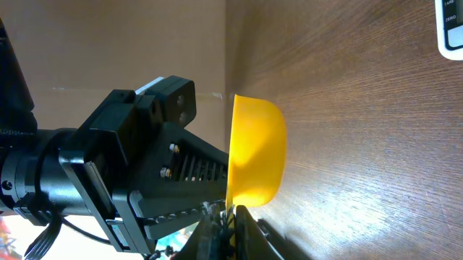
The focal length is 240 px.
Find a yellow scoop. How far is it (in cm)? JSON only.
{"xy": [257, 140], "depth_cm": 11.5}
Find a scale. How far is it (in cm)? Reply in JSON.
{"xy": [451, 21], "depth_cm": 15.8}
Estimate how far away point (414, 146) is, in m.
0.20
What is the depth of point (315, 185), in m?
0.33
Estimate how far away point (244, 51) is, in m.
0.66
